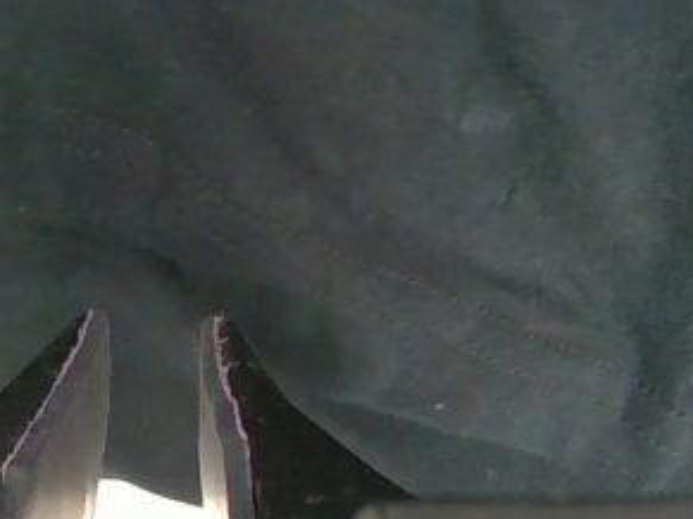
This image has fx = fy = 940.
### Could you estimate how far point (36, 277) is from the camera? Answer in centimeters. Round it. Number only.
17

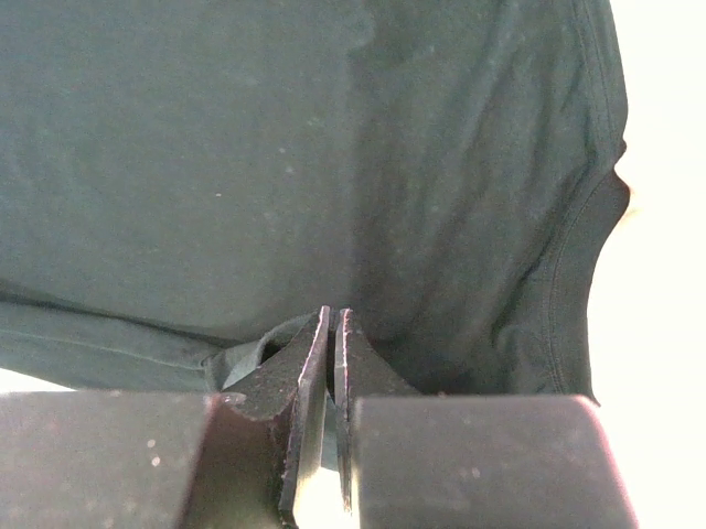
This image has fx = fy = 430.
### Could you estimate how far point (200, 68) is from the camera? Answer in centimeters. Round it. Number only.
32

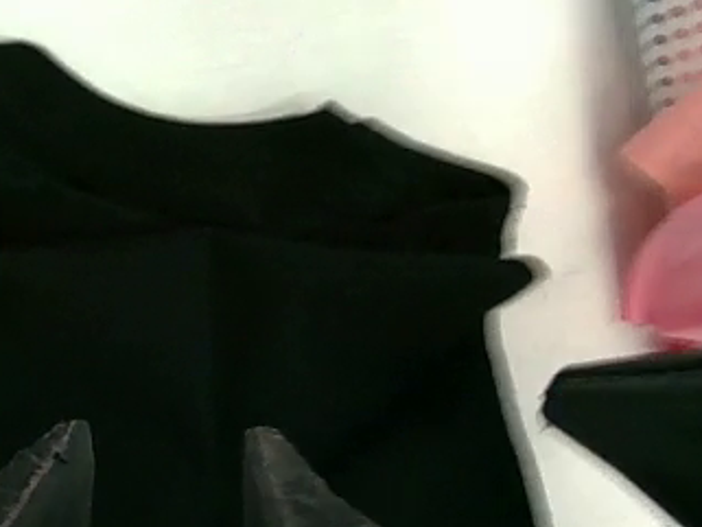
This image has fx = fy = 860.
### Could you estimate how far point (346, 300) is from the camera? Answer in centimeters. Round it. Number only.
31

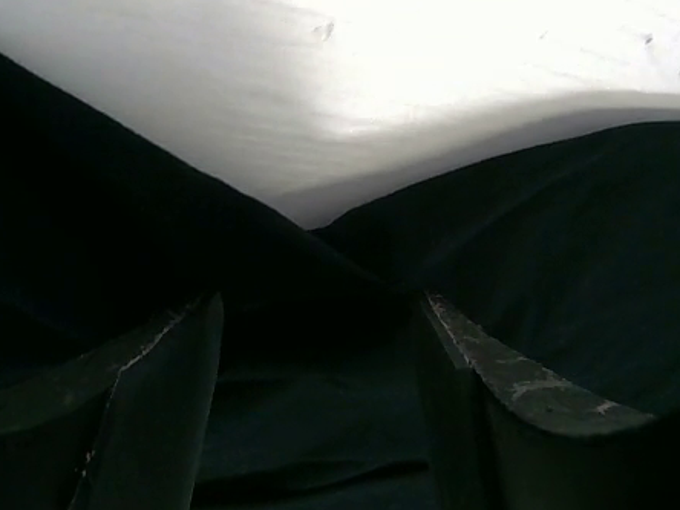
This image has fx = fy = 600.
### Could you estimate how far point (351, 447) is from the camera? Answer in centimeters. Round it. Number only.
20

